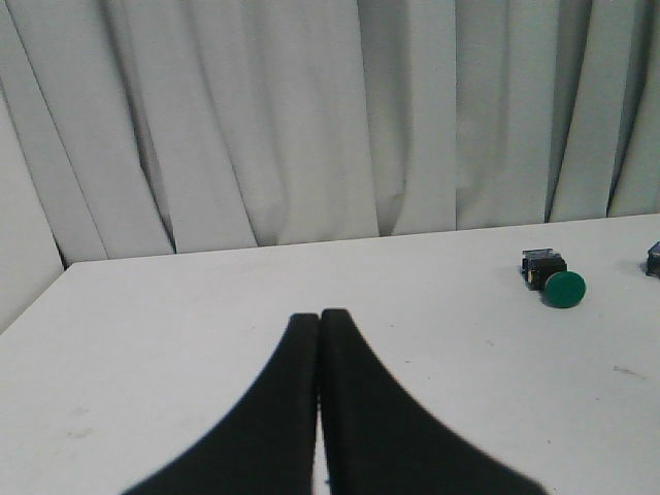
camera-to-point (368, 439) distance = 6.8 centimetres
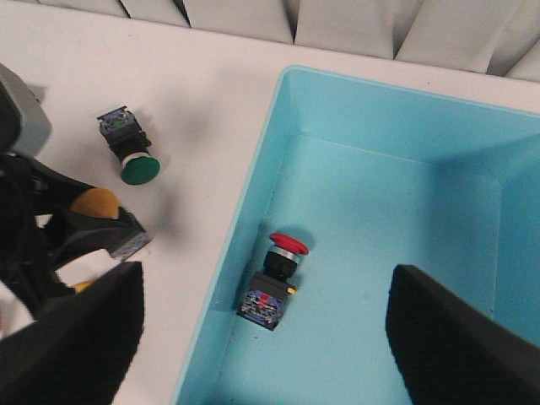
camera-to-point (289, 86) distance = 37.0 centimetres
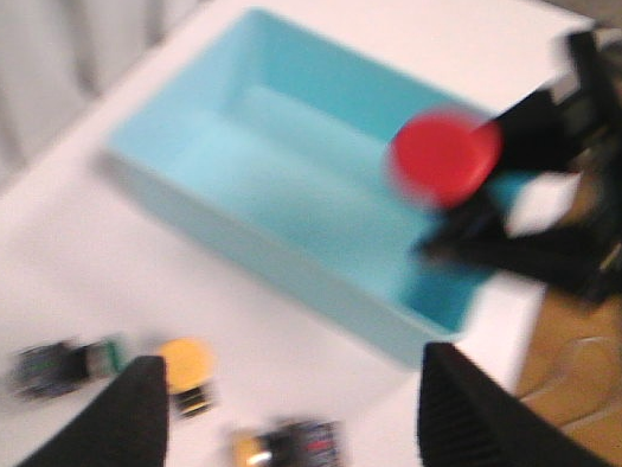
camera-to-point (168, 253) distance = 52.4 centimetres
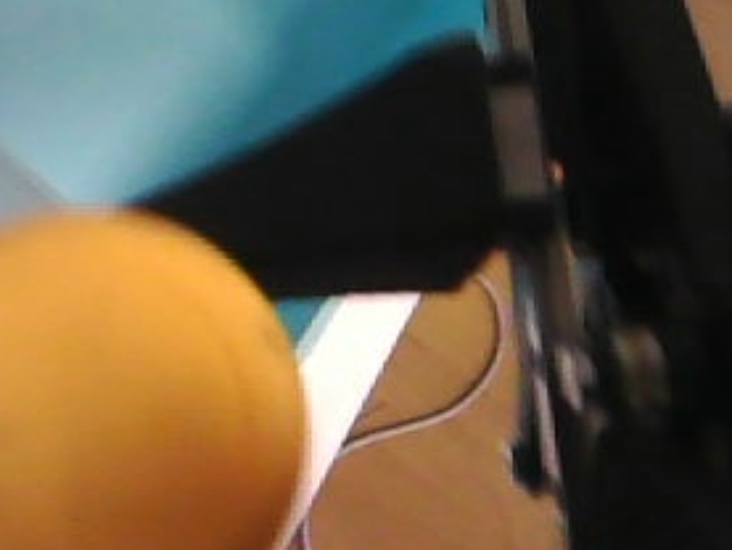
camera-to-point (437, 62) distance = 16.2 centimetres
